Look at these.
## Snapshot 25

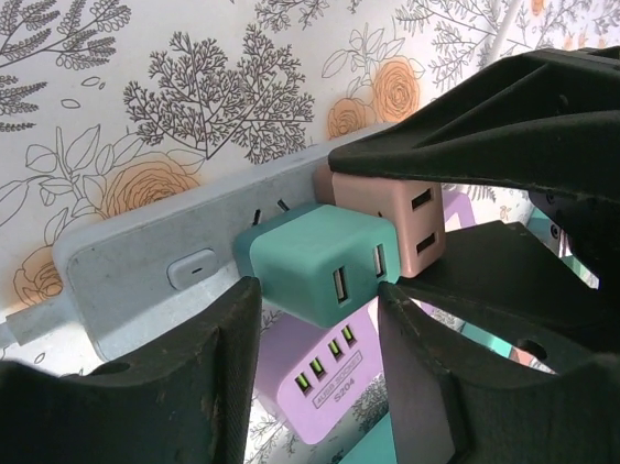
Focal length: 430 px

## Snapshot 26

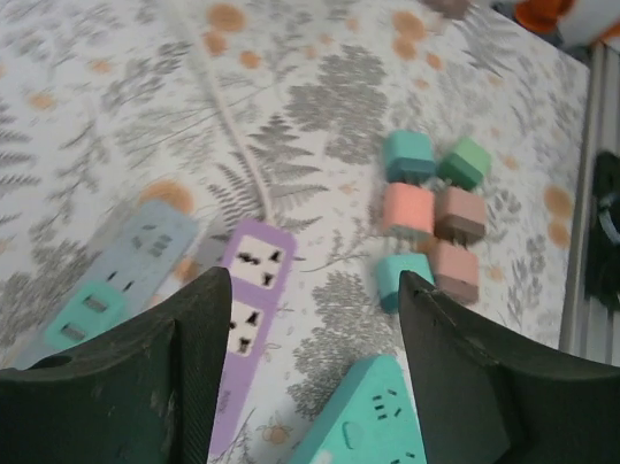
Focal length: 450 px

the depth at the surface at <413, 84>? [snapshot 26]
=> 495 millimetres
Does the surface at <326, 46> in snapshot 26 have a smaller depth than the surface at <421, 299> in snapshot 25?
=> no
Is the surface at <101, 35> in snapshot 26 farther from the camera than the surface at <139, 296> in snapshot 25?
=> yes
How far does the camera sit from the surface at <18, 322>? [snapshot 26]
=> 296 millimetres
